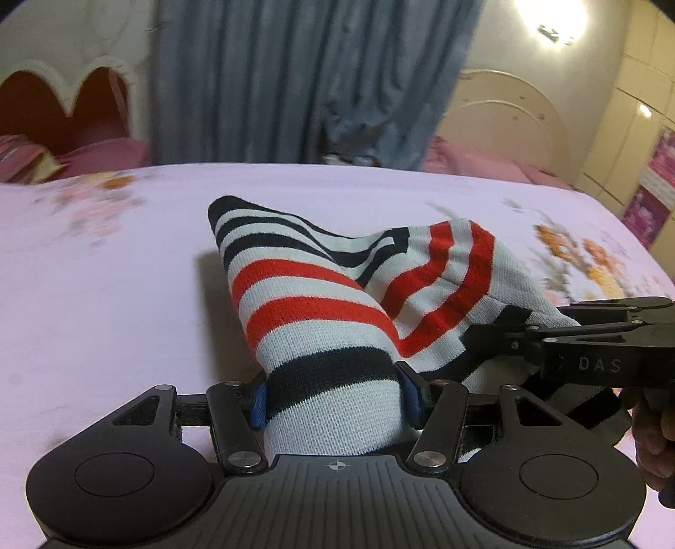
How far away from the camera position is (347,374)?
0.375 feet

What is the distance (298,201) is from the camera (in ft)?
1.301

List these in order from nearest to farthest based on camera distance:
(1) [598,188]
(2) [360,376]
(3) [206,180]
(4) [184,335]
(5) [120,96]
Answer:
(2) [360,376] → (4) [184,335] → (3) [206,180] → (5) [120,96] → (1) [598,188]

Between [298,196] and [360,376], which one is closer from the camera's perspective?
[360,376]

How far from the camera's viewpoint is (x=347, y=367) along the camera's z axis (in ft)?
0.384

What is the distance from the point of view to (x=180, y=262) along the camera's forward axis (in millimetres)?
269

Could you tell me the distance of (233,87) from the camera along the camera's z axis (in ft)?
3.595

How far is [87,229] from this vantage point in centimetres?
27.3

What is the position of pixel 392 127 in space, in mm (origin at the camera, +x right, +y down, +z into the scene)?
(250, -791, 1390)

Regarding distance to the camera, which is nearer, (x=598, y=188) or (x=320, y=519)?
(x=320, y=519)

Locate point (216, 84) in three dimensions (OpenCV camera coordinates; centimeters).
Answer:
(-52.7, -87.2, 106.0)

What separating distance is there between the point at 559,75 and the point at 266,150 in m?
2.043

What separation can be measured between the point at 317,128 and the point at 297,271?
1.395 metres

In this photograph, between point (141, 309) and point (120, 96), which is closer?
point (141, 309)

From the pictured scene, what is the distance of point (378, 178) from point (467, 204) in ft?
0.536

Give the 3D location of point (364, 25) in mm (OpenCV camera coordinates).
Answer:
(106, -1166, 1032)

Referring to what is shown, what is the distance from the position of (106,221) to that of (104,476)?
1.154 ft

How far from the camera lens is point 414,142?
1427 millimetres

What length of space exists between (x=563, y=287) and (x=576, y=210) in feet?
1.424

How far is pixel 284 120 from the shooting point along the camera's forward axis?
1.276m

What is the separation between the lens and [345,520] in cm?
4.6

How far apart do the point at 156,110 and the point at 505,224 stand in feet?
4.552

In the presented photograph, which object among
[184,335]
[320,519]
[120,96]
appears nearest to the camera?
[320,519]
